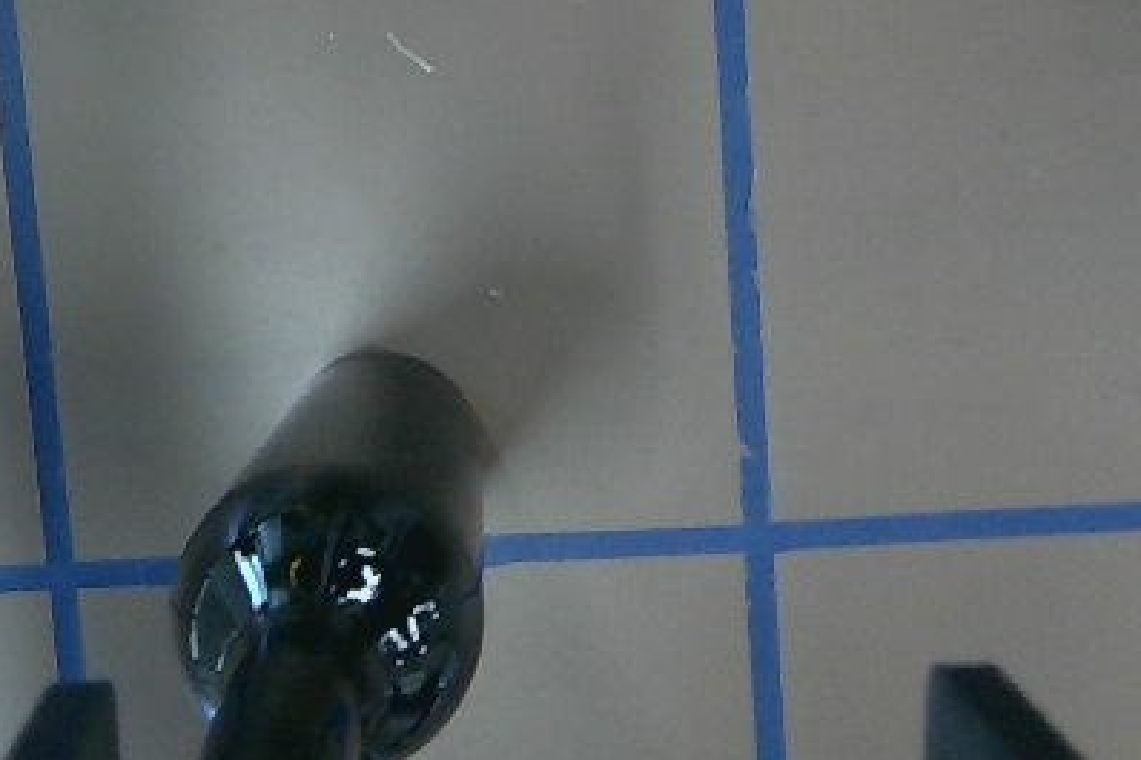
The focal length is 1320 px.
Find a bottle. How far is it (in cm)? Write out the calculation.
Position in the image: (328, 600)
Endpoints: (175, 623), (478, 633)
Size in the image = √((478 − 175)² + (633 − 623)²) = 303 px
Real size ≈ 6.8 cm
Distance from the camera = focal length × real size ÷ size in the image = 1320 × 6.8 ÷ 303 = 29.6 cm
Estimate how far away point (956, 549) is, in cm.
44.0
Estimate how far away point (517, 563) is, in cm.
45.2
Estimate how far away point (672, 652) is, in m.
0.451
